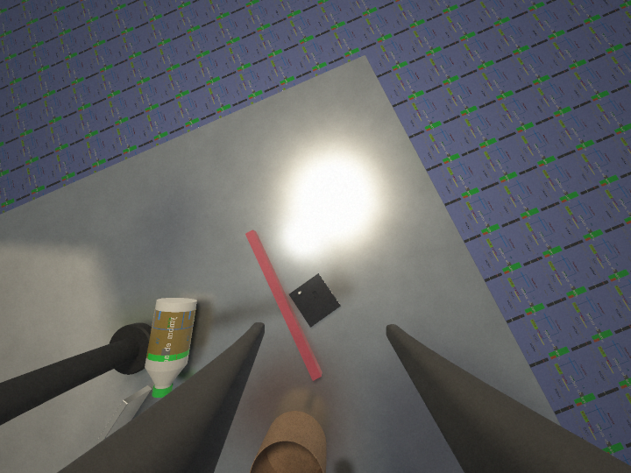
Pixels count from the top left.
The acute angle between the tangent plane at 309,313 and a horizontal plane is 0 deg.
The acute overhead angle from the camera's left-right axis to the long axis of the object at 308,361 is 63 deg.
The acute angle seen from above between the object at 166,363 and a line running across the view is 85 deg.
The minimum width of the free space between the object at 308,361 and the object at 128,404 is 29.0 centimetres.
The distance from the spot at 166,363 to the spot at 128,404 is 9.9 centimetres.
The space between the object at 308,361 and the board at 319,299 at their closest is 0.7 centimetres.
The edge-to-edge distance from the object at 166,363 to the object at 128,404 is 3.1 centimetres.
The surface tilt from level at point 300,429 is 89 deg.
